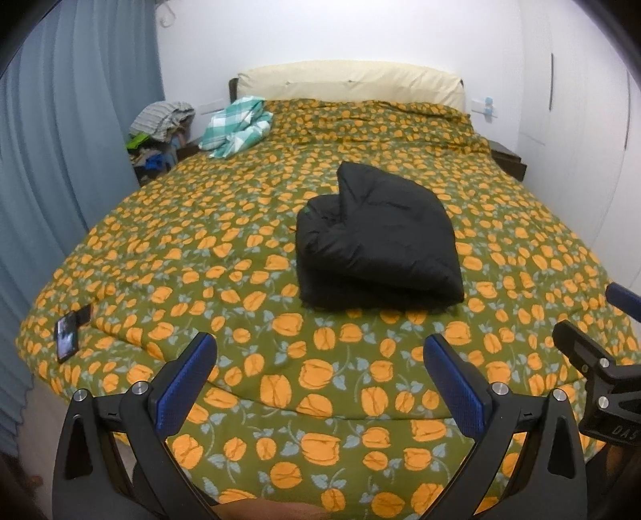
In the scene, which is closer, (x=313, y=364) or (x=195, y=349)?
(x=195, y=349)

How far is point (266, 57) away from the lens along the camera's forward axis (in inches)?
53.85

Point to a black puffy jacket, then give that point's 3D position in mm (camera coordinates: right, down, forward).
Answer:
[377,244], at (83, -26, 336)

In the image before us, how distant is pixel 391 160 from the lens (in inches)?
39.41

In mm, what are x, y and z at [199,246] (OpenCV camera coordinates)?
(-292, -41, 562)

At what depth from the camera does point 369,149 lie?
1112 millimetres

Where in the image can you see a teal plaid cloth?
[236, 128]

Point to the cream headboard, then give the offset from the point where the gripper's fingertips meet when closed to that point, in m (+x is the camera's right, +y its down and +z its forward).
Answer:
(353, 84), offset (0.241, -1.237, 1.203)

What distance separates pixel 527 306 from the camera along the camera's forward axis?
1.217 feet

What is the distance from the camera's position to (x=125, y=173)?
130.9cm

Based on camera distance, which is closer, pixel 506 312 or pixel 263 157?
pixel 506 312

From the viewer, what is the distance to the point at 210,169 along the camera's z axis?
103.6 centimetres

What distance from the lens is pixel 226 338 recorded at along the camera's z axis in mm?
365

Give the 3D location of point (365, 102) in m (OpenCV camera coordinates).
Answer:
(0.312, -1.042, 1.337)

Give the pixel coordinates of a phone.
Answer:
[66, 336]

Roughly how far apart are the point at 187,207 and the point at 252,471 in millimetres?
771

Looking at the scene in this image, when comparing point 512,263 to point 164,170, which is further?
point 164,170

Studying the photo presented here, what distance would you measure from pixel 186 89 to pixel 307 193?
194.4 cm

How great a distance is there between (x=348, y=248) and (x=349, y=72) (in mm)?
1624

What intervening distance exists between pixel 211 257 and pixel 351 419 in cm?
43.7

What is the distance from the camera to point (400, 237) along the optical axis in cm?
35.3
